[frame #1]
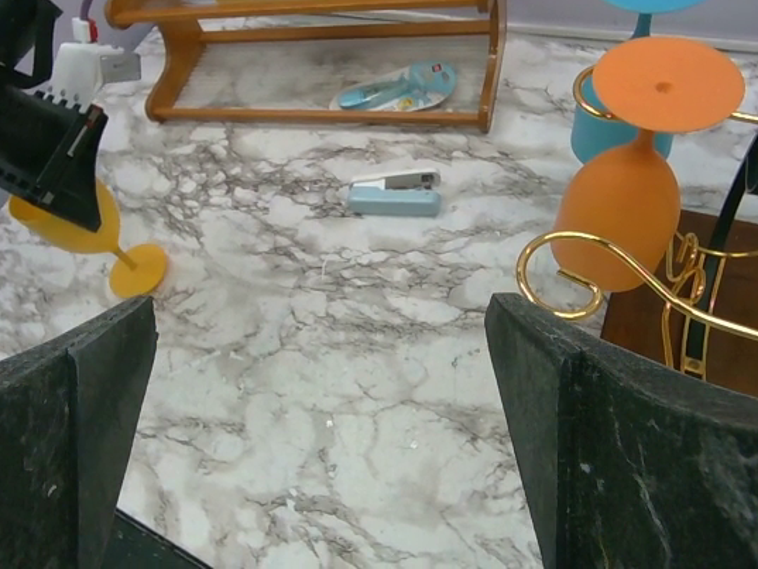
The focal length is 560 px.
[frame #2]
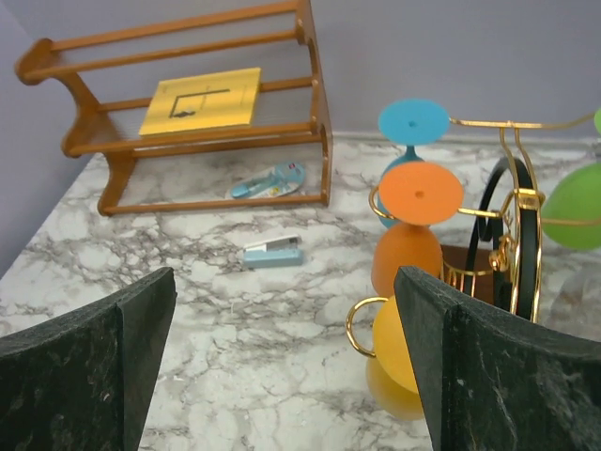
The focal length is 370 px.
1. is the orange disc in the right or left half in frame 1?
right
